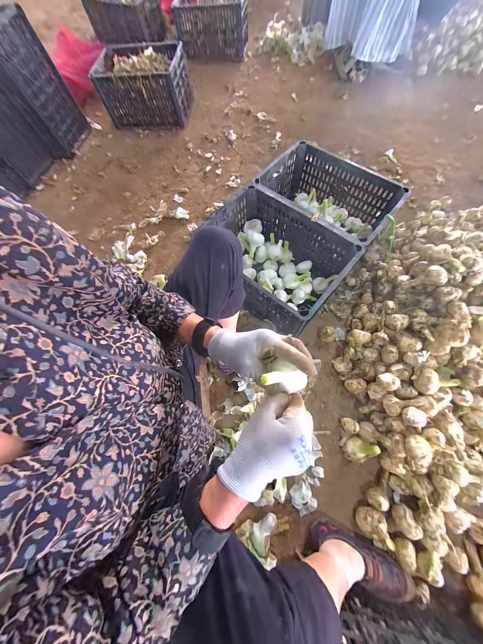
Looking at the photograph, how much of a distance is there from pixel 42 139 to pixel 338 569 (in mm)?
1863

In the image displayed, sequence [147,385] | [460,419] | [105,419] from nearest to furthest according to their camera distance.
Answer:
[105,419] < [147,385] < [460,419]

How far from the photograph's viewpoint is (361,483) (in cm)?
57.5

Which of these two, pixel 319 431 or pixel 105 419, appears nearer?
pixel 105 419

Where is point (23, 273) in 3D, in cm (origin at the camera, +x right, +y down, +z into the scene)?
(-17.1, -3.9, 16.3)

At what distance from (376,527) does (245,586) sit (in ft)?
1.363

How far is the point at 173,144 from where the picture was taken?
1.064 metres

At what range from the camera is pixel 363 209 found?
78.7cm

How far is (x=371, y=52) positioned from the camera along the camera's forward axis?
3.445 feet

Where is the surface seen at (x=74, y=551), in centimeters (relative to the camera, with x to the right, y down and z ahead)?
(-14.9, 20.6, 18.5)

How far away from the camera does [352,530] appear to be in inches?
21.04

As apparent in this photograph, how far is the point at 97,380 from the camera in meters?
0.203

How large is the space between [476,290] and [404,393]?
363 mm

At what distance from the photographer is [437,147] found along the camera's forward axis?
3.384 ft

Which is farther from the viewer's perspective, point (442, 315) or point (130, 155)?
point (130, 155)

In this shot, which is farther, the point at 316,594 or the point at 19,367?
the point at 316,594

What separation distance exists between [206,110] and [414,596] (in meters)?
1.978

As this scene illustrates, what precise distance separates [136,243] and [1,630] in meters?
0.972

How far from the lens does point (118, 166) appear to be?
40.78 inches

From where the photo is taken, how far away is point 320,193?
2.786 feet

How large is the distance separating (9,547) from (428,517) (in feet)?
2.473

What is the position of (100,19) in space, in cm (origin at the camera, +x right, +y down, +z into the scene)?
(-75.2, -160.9, 110.1)

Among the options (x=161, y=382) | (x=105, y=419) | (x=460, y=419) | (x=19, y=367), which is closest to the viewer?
(x=19, y=367)
